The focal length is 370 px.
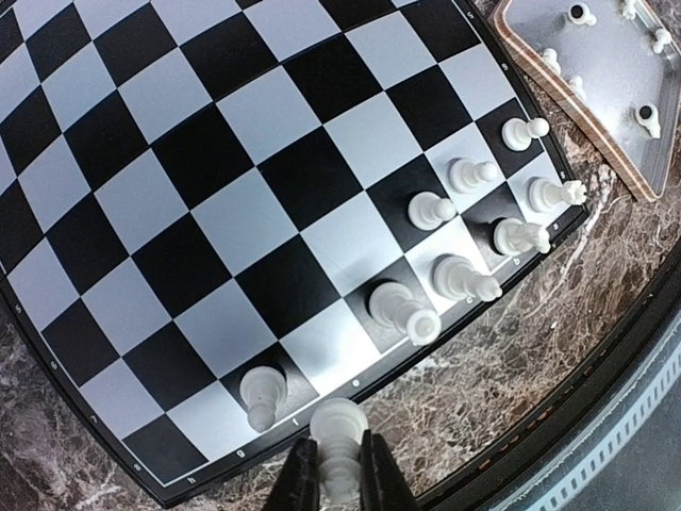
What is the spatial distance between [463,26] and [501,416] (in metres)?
0.216

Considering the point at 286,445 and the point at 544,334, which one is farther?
the point at 544,334

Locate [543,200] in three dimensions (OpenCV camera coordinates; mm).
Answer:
(101, -27, 152)

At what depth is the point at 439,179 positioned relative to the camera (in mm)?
151

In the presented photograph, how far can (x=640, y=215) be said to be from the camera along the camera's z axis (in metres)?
0.196

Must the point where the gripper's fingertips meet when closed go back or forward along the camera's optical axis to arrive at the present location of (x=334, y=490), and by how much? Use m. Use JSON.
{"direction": "back", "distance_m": 0.027}

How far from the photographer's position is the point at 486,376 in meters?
0.183

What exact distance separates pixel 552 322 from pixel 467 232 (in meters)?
0.092

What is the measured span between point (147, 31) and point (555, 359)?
0.922ft

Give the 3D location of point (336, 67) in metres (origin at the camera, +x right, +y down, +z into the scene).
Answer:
(0.002, -0.079, 0.140)

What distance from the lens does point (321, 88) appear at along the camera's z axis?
0.140 meters

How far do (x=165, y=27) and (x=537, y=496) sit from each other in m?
0.364

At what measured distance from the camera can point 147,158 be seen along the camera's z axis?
0.131 metres

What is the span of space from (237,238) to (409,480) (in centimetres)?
16.5

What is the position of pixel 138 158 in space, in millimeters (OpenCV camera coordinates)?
(-78, -40, 130)

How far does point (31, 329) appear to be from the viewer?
0.128 metres

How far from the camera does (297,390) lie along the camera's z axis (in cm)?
15.0

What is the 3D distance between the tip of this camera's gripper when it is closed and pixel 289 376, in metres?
0.060

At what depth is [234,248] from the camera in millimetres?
140

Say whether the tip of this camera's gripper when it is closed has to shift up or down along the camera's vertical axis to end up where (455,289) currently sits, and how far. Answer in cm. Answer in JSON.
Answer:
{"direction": "up", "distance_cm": 4.1}

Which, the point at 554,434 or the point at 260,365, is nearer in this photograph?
the point at 260,365

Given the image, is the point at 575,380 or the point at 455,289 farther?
the point at 575,380

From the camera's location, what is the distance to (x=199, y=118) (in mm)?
133

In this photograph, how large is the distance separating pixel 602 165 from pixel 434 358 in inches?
6.51

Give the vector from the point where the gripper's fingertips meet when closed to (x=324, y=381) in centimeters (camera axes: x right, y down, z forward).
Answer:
(-0.6, -0.1, 5.9)
